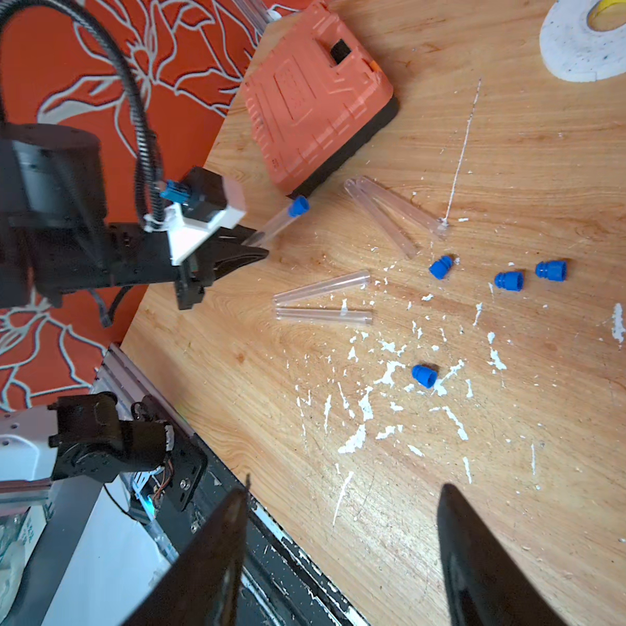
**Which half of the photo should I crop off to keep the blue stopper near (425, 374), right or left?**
left

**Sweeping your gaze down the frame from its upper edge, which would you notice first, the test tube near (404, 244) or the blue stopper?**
the test tube

